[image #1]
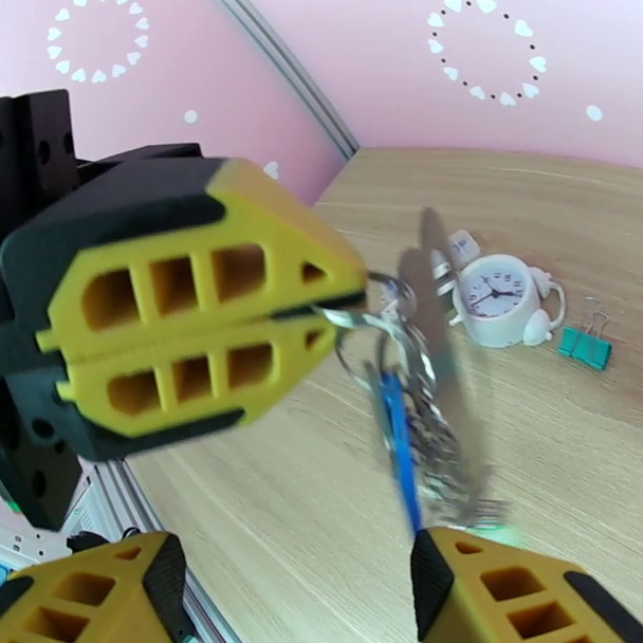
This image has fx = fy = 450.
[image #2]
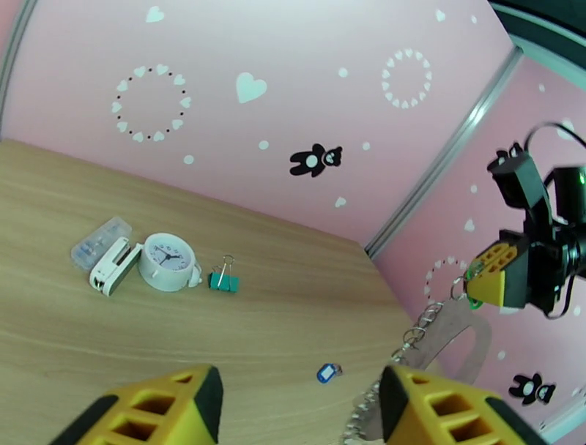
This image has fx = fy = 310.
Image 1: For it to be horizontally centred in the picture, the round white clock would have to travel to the left.
